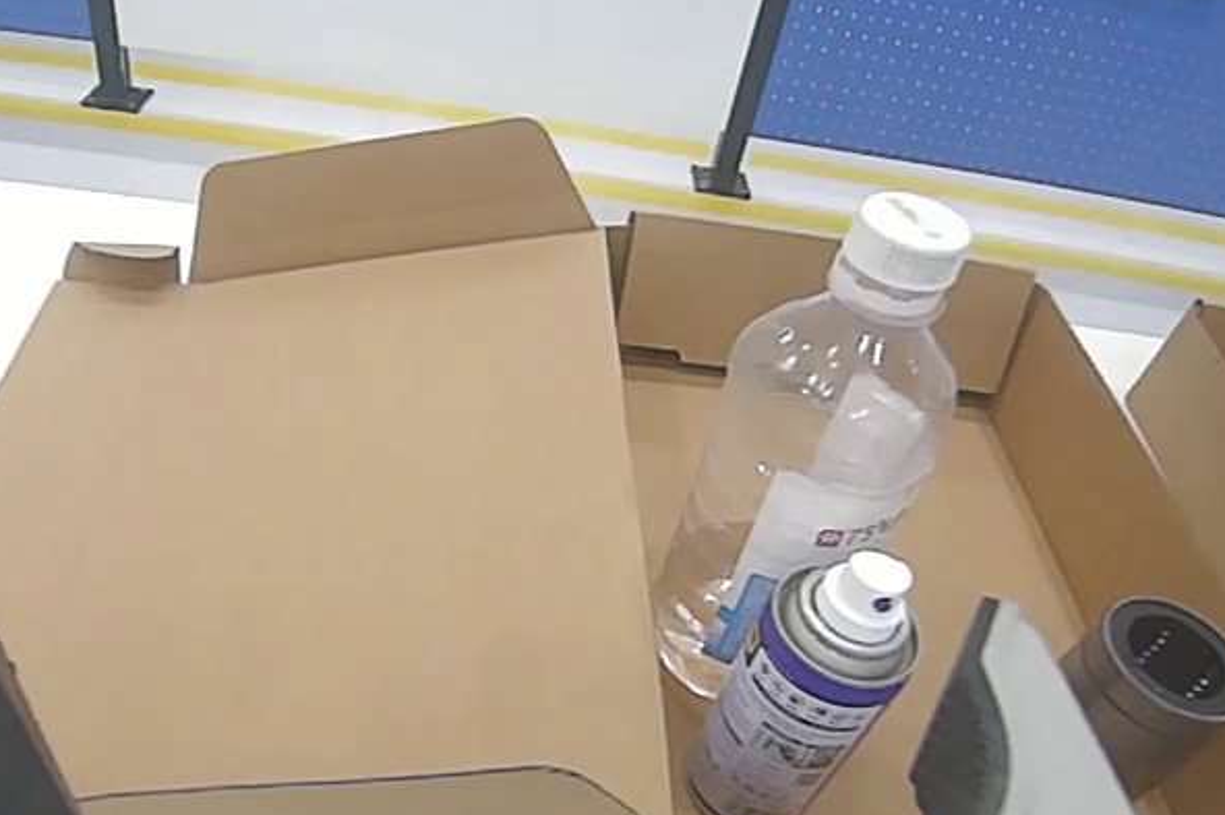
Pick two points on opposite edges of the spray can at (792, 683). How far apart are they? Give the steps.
True size ≈ 3.9 cm
Opposite edges: (743, 656), (870, 725)
Size in pixels = √((870 − 743)² + (725 − 656)²) = 145 px
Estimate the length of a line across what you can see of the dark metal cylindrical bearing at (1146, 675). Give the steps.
True size ≈ 4.9 cm
Opposite edges: (1101, 618), (1203, 746)
Size in pixels = √((1203 − 1101)² + (746 − 618)²) = 164 px
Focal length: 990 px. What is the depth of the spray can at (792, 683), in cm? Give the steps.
Distance from the camera = focal length × true size ÷ size in pixels = 990 × 3.9 ÷ 145 = 26.6 cm
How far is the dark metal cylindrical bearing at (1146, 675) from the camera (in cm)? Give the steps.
Distance from the camera = focal length × true size ÷ size in pixels = 990 × 4.9 ÷ 164 = 29.6 cm
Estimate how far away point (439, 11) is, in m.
2.165
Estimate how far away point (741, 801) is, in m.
0.317
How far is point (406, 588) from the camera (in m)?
0.331
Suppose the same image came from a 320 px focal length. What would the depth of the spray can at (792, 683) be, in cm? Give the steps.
Distance from the camera = focal length × true size ÷ size in pixels = 320 × 3.9 ÷ 145 = 8.6 cm
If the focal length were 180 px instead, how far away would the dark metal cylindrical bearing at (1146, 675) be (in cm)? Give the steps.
Distance from the camera = focal length × true size ÷ size in pixels = 180 × 4.9 ÷ 164 = 5.4 cm
